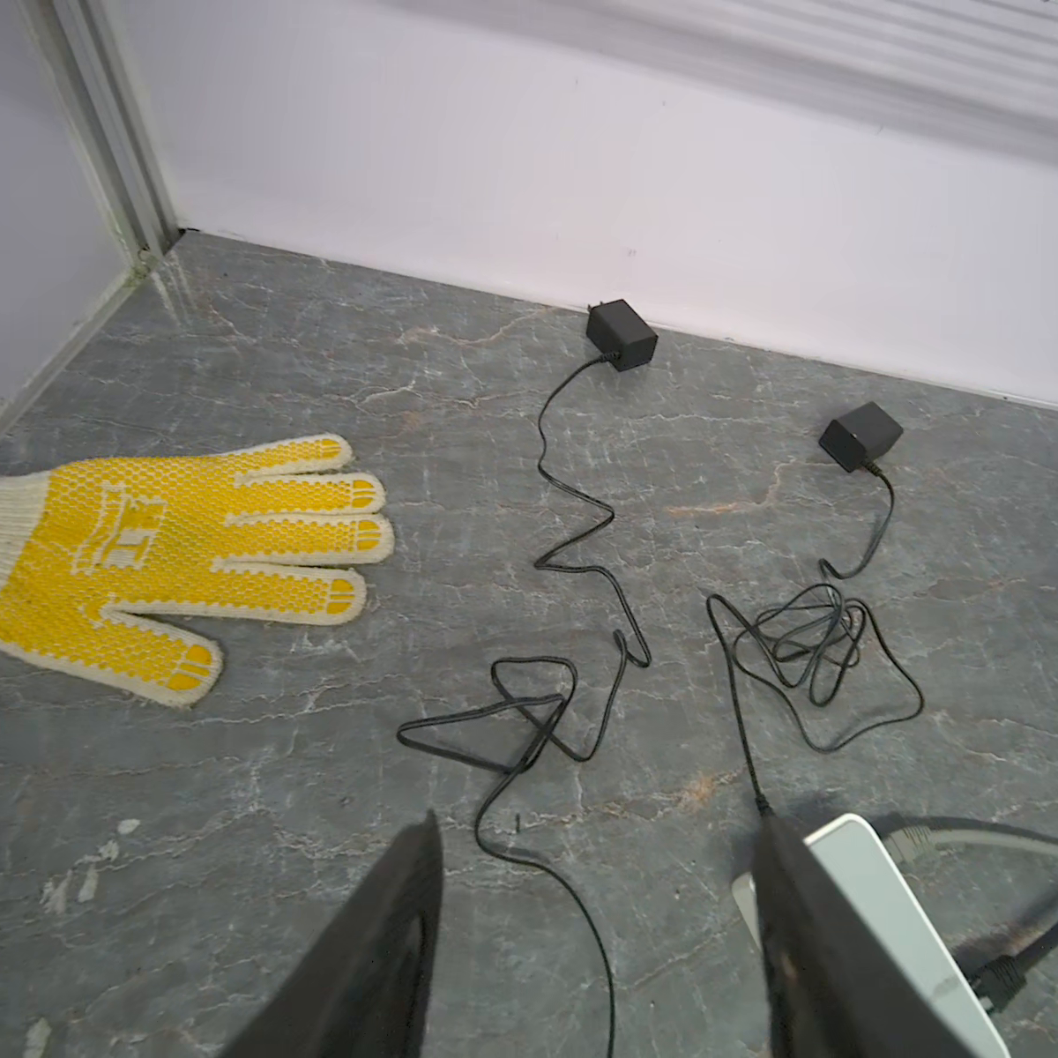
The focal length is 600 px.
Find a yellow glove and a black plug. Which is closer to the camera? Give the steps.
Yellow glove: at (71, 548), depth ≈ 30.6 cm
Black plug: at (617, 332), depth ≈ 46.3 cm
Depths: 30.6 < 46.3
Closer: yellow glove
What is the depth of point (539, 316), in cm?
50.1
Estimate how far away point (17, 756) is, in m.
0.259
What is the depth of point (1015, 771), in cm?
33.8
